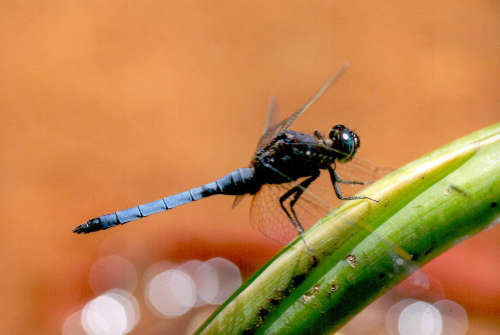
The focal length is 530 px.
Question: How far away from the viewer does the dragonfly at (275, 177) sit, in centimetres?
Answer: Estimated at 6.0 cm.

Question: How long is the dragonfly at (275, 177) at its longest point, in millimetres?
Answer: 33 mm.

